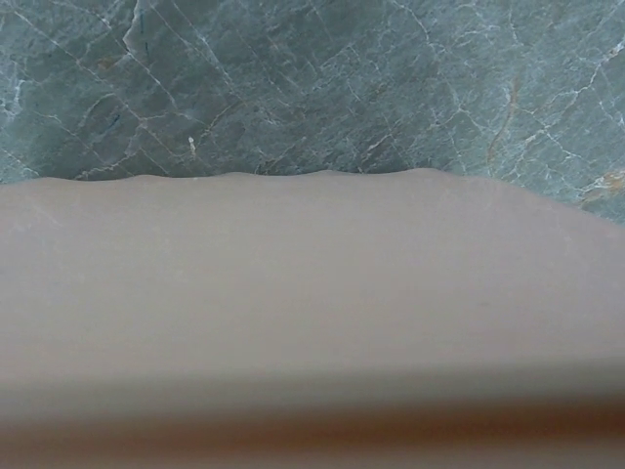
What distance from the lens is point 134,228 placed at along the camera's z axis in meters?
0.080

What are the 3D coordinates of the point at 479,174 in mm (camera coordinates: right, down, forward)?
(67, -24, 151)

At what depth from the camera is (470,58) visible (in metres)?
0.135

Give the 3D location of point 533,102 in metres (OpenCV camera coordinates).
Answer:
(0.083, -0.050, 0.142)

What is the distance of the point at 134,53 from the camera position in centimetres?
12.7

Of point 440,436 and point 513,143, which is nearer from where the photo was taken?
point 440,436

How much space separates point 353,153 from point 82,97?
0.098m

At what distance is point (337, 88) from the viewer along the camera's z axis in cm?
13.4

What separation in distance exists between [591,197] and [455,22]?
0.092 meters

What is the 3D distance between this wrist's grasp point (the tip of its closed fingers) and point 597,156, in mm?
126

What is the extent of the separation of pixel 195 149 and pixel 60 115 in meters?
0.048

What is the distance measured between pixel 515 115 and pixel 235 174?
0.108 m

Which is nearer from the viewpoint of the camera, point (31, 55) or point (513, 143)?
point (31, 55)

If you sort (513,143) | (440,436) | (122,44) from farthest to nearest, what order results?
1. (513,143)
2. (122,44)
3. (440,436)

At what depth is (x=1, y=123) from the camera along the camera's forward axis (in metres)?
0.134

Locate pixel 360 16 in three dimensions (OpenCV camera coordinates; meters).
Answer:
(0.016, -0.073, 0.126)

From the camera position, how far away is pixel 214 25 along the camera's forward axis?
12.5 cm

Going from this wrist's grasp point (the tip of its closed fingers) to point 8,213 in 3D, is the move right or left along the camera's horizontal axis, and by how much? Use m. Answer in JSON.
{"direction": "left", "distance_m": 0.066}

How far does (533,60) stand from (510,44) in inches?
0.43

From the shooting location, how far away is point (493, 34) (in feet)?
0.434

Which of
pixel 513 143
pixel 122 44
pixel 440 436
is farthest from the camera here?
pixel 513 143

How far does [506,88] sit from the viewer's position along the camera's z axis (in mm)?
139

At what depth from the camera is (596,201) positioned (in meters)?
0.158

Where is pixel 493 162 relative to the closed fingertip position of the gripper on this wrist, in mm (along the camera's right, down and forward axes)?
(73, -46, 0)

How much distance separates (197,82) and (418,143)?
83 mm
